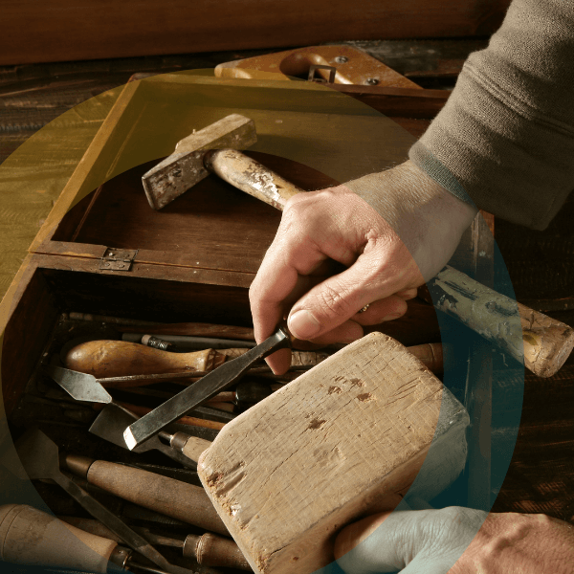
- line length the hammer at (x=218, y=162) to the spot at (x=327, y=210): 18 cm
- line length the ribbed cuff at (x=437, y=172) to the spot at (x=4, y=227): 42 cm
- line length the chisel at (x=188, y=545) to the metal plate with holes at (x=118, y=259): 24 cm
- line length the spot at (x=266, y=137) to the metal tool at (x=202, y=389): 35 cm
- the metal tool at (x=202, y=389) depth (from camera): 47 cm
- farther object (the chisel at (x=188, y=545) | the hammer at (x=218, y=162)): the hammer
